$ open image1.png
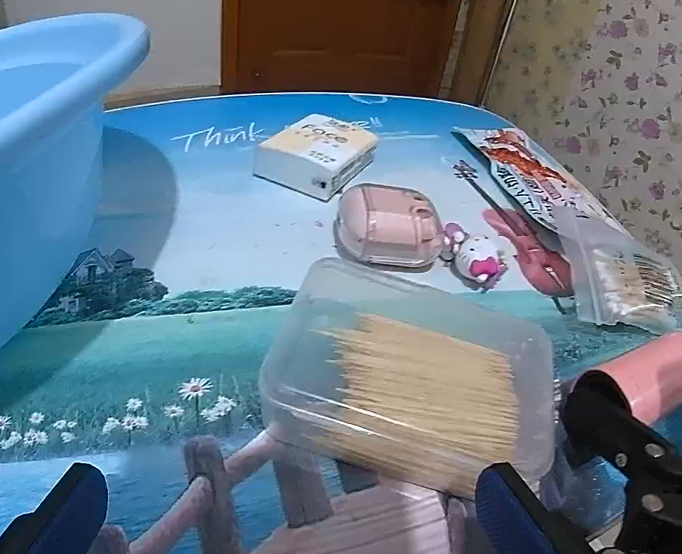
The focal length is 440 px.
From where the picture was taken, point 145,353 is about 0.148 metres away.
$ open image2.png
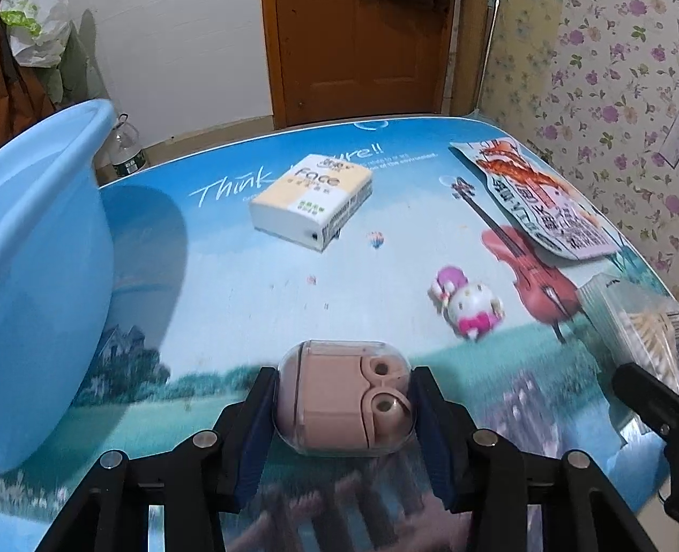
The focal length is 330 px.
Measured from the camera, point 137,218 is 0.206 metres away.
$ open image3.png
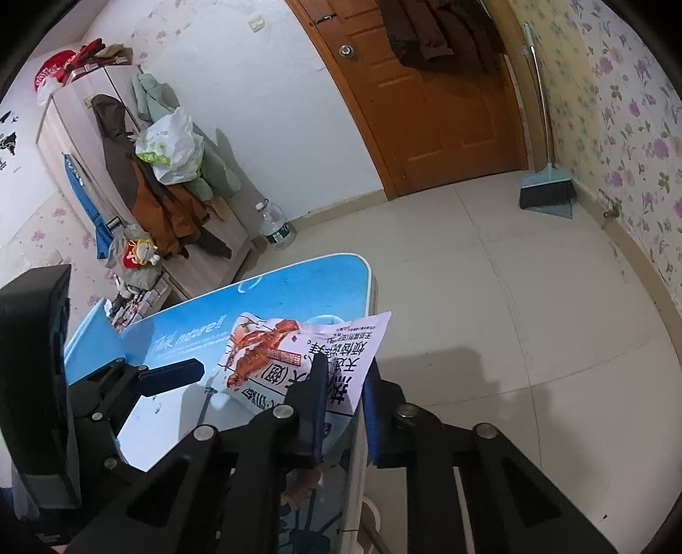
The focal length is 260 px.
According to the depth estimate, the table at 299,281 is 0.230 metres from the camera.
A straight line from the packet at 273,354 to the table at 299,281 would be 0.085 metres long.
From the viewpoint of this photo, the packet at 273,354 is 0.160 metres away.
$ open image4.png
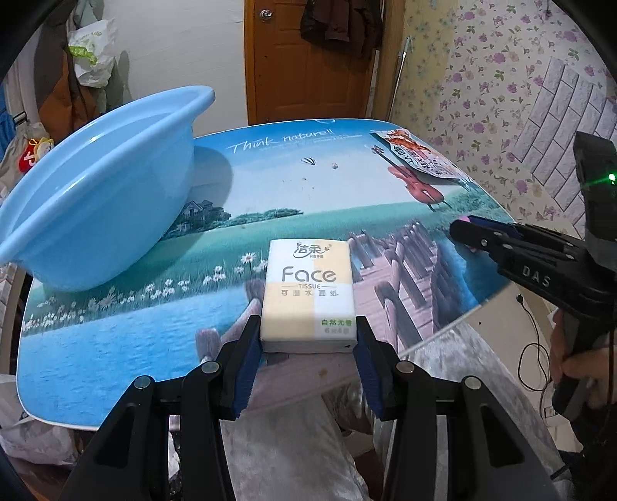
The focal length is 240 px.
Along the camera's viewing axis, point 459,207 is 0.215 metres out.
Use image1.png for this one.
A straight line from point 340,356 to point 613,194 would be 1.293 metres long.
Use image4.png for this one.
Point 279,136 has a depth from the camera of 0.292 metres.
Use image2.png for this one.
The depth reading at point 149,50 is 0.966 metres.
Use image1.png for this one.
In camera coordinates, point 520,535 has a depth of 0.078 metres.
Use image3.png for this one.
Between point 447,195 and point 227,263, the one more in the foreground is point 447,195.
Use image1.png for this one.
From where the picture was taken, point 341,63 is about 1.547 metres away.
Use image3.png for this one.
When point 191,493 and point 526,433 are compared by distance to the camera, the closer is point 191,493.
